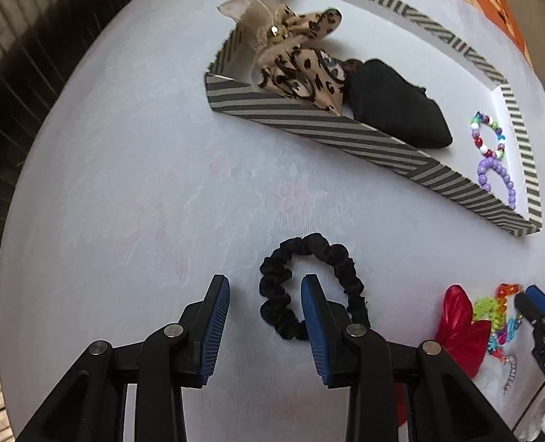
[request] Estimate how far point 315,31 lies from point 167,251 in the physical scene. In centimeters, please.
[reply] Around 19.3 cm.
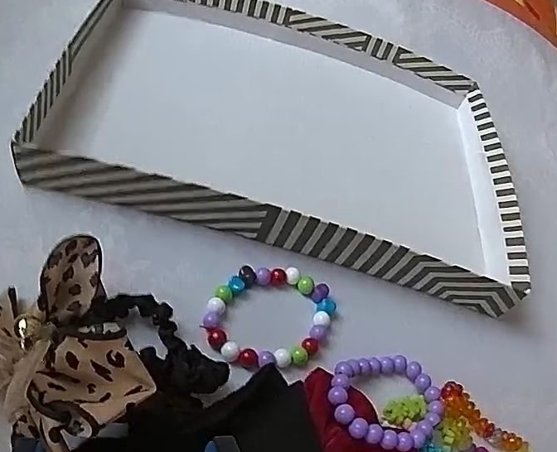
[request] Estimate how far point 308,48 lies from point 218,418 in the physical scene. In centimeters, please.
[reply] Around 35.0 cm.
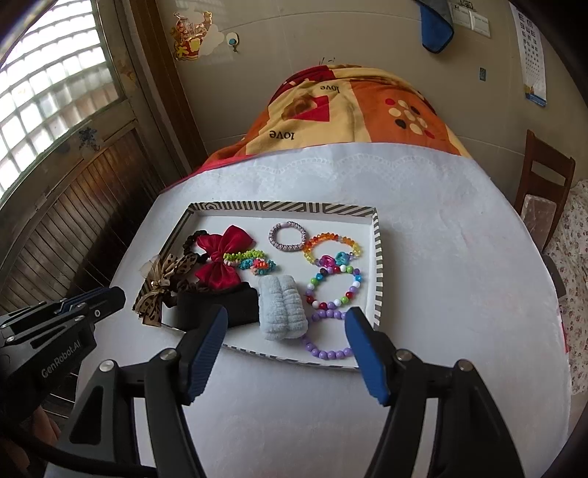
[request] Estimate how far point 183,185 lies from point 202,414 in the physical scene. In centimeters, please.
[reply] Around 45.2 cm.
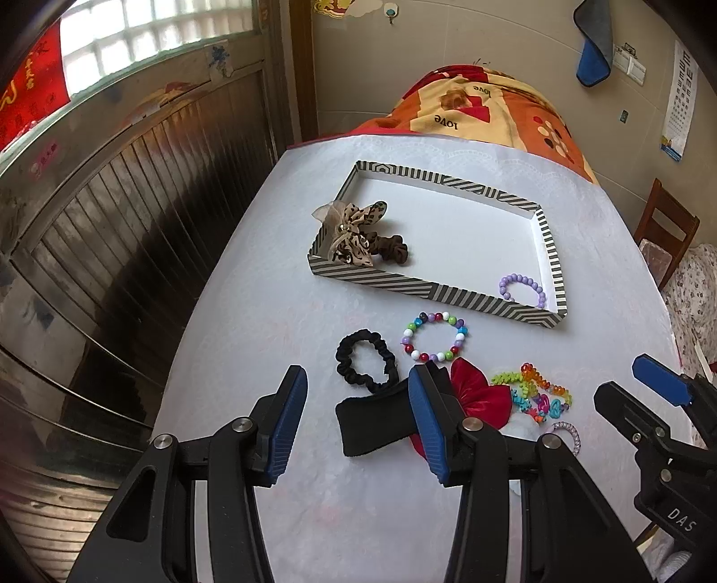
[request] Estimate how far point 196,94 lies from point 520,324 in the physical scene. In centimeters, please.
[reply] Around 60.0 cm.
